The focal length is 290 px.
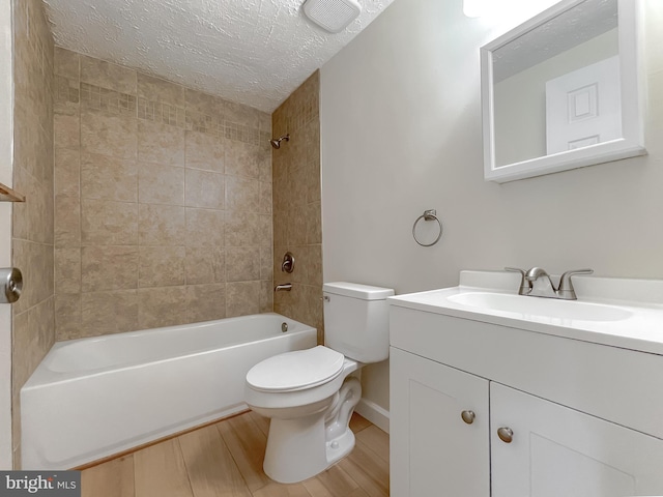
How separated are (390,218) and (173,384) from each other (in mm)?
1468

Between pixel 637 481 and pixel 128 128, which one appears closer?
pixel 637 481

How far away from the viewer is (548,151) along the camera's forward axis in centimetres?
93

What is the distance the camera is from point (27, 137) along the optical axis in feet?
4.12

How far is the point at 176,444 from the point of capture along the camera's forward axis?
1.48 m

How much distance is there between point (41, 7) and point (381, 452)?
2.87 meters

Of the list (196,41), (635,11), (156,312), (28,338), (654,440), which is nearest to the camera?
(654,440)

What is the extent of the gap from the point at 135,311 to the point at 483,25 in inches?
100

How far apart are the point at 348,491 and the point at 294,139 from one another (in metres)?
2.25

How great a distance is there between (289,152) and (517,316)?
214 cm

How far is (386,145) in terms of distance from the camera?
5.08 ft

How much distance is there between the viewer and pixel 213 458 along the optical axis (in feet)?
4.51

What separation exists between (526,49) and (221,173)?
6.93ft

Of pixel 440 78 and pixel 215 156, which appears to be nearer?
pixel 440 78

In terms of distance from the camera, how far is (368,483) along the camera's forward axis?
1220 millimetres

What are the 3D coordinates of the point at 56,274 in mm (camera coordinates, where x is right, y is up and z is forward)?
(-1706, -164, 1771)

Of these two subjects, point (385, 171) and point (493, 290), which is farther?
point (385, 171)

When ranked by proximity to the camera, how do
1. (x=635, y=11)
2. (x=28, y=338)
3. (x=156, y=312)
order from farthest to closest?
(x=156, y=312) → (x=28, y=338) → (x=635, y=11)

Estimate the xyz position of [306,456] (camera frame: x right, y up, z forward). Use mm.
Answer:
(-112, -918, 1262)

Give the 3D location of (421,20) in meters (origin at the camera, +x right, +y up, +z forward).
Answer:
(0.43, 1.09, 1.36)

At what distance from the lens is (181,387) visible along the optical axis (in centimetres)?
156

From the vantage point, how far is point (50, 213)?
166cm

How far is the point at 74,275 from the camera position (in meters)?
1.82
